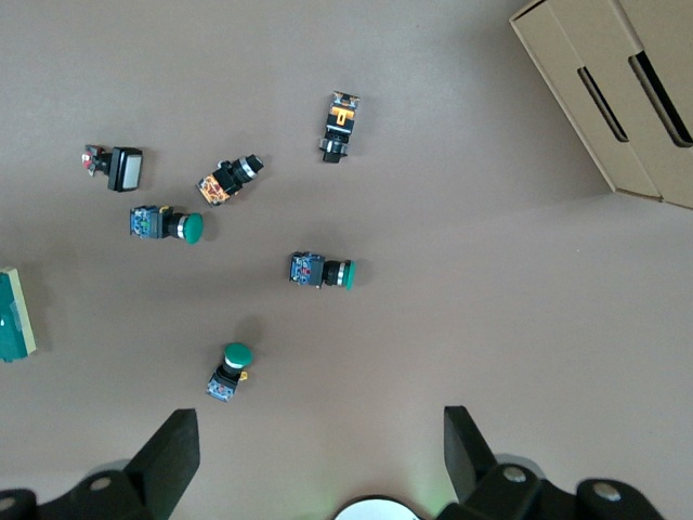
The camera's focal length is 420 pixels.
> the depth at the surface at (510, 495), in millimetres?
96
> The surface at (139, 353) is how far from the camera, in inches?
23.0
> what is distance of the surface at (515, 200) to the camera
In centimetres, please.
51.3
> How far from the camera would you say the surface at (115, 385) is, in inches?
23.6
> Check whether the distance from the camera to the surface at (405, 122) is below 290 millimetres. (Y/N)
N
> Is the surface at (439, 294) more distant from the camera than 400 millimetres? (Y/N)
Y
